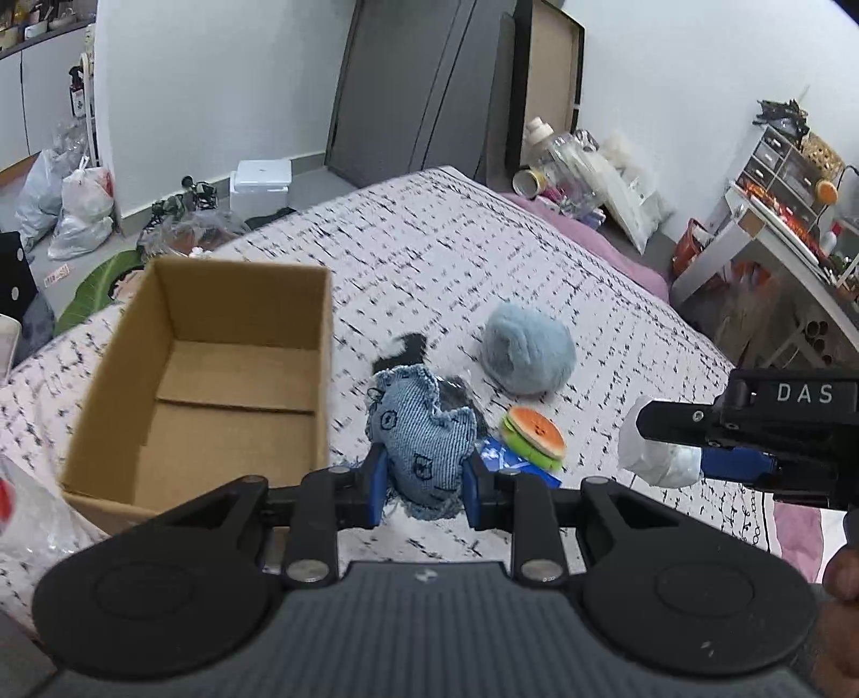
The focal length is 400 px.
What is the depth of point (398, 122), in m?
1.269
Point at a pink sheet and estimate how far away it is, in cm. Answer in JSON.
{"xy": [648, 277], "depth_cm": 62.6}
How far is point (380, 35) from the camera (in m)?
1.096
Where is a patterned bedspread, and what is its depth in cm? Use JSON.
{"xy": [422, 253], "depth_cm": 49.3}
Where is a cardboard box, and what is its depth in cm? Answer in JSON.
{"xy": [210, 386], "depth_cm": 30.1}
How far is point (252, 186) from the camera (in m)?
1.111
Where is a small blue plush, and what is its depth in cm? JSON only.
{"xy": [529, 352], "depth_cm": 33.8}
